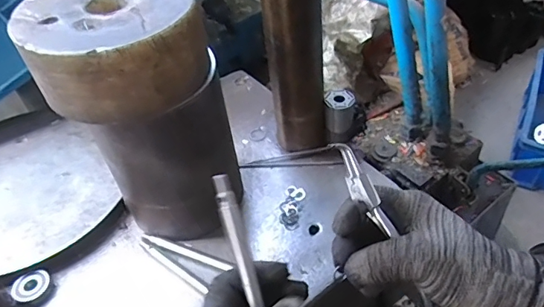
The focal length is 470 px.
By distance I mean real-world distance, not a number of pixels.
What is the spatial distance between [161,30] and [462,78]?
3.969ft

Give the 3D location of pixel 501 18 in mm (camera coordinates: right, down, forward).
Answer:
(712, -420, 1386)

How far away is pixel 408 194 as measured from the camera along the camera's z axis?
359 millimetres

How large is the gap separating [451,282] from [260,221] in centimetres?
27.3

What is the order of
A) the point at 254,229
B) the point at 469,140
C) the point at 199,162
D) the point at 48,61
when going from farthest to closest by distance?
the point at 469,140 > the point at 254,229 > the point at 199,162 > the point at 48,61

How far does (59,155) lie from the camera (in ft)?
2.050

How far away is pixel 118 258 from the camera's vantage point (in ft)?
1.744

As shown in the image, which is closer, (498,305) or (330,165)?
(498,305)

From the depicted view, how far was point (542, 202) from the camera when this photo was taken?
1.024 m

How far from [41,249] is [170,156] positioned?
192 mm

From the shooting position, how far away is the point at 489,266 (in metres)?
0.312

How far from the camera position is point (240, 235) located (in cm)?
33.1

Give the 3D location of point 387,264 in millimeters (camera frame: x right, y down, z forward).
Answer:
(81, 78, 320)

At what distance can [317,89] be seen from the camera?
1.840ft

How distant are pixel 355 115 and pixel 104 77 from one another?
1.056ft

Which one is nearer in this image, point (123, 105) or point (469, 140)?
point (123, 105)

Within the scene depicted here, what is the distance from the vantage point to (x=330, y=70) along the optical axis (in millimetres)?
774

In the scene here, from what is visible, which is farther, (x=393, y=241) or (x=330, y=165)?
(x=330, y=165)

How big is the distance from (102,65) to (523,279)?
34.2cm

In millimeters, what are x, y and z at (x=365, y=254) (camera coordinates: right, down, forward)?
(68, 73, 336)

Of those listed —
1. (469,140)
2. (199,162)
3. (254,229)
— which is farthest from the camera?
(469,140)

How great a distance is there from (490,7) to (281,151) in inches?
43.16

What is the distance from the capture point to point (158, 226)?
53.4cm
